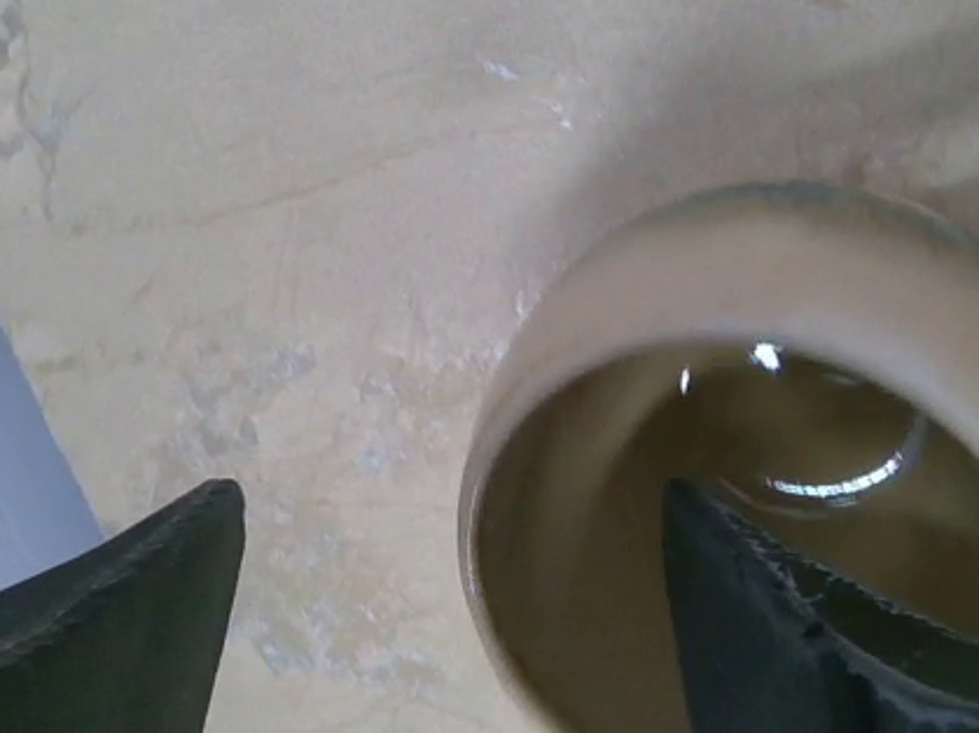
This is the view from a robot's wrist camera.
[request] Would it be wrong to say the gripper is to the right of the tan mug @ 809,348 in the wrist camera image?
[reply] Yes.
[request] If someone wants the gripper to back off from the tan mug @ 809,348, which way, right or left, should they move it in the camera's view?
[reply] Left.
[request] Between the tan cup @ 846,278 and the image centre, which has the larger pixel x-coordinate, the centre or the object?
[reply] The object.
